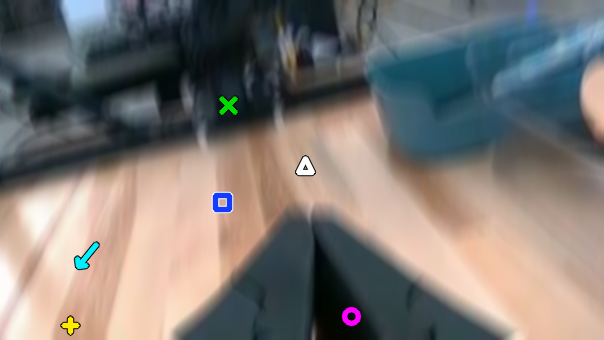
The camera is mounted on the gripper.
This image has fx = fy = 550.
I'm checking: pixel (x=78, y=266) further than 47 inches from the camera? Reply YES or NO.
NO
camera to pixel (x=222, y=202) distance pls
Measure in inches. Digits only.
22.1
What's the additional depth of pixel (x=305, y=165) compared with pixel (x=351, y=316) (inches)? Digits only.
20.8
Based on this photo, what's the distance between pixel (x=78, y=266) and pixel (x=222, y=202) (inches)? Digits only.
5.9
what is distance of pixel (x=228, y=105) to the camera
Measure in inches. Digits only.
29.2
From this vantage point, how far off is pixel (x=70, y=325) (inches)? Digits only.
16.4
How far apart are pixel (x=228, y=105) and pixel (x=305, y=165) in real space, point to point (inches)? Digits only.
7.6
